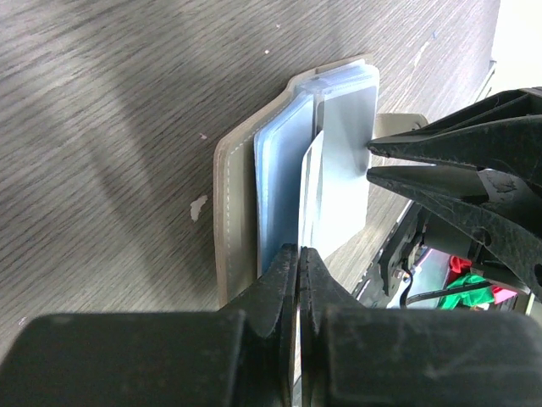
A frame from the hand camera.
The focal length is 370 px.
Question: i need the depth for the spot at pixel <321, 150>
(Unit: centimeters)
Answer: Roughly 16.6 cm

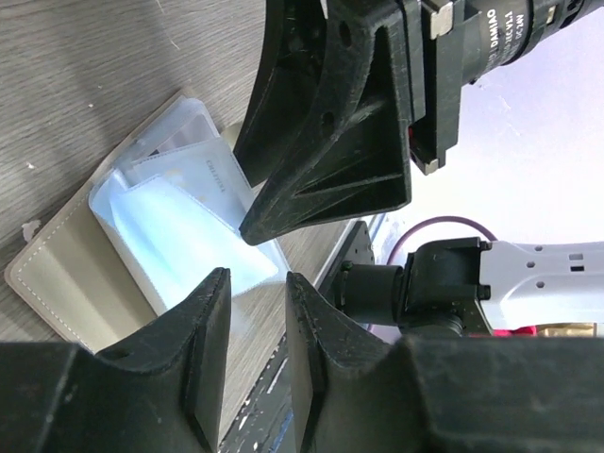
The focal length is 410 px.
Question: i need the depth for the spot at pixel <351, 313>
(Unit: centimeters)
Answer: Roughly 41.9 cm

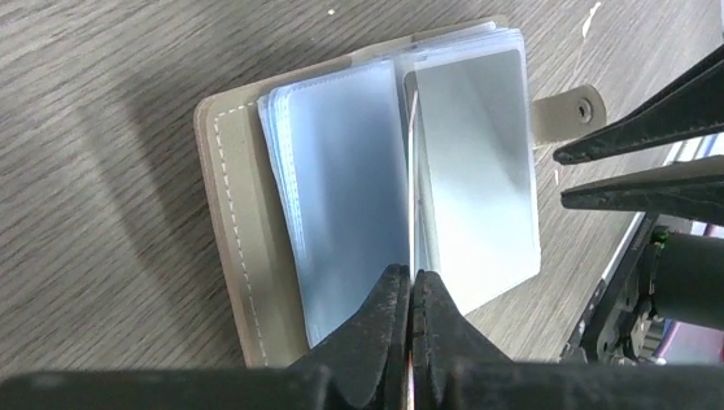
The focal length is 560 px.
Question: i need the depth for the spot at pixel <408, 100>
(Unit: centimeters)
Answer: Roughly 16.4 cm

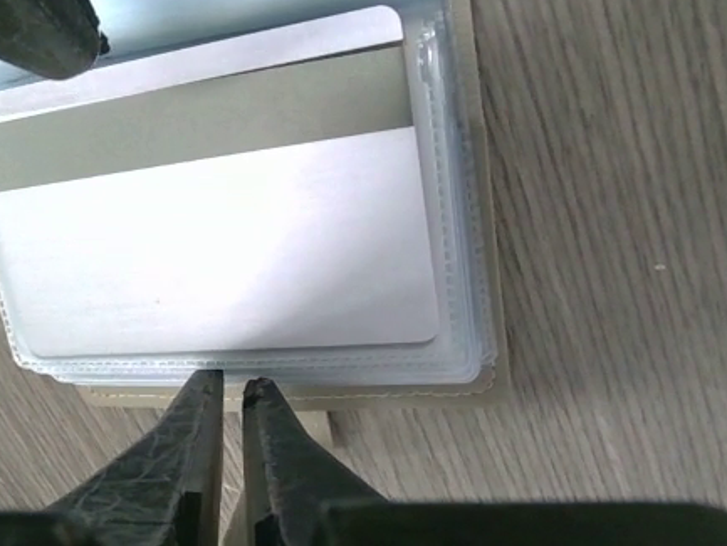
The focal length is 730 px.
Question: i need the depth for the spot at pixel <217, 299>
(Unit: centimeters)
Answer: Roughly 13.1 cm

